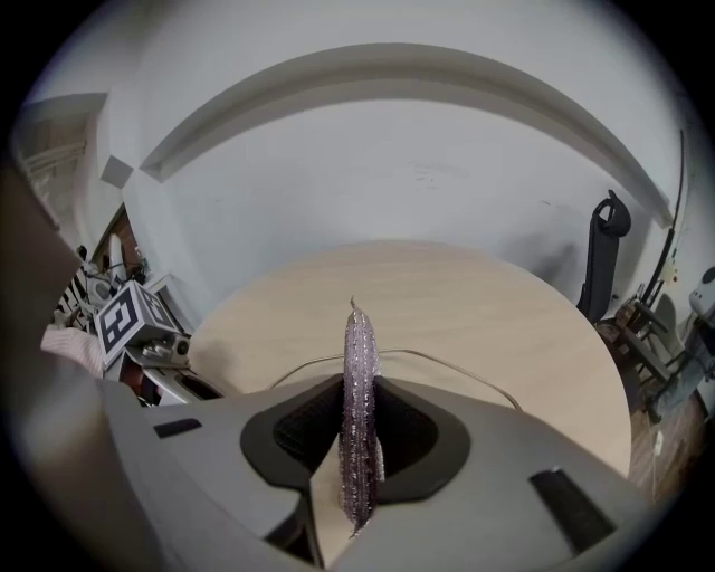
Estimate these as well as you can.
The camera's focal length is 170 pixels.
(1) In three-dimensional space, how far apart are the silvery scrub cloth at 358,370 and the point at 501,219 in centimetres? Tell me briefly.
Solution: About 92.4 centimeters.
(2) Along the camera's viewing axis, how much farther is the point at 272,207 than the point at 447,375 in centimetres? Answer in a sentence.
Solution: That's about 48.2 centimeters.
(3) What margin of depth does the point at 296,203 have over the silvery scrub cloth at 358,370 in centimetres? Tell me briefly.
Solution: Close to 58.4 centimeters.
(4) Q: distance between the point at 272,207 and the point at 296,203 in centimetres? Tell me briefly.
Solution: About 12.9 centimeters apart.
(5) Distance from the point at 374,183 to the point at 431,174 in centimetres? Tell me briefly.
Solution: Close to 23.8 centimeters.
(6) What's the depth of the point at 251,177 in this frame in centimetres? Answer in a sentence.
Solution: It's 62.7 centimeters away.
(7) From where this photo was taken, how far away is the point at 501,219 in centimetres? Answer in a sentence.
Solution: It's 62.2 centimeters away.
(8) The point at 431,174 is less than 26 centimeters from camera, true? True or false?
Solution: False.
